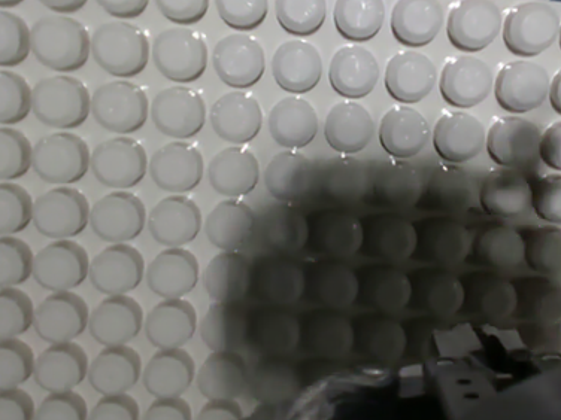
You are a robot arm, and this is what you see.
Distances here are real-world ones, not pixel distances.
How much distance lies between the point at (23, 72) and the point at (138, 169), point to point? ~8.0 cm
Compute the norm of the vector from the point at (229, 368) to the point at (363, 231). ~11.5 cm
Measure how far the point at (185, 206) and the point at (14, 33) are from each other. ~12.6 cm
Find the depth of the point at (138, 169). ~38.6 cm
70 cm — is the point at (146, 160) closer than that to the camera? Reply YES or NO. YES
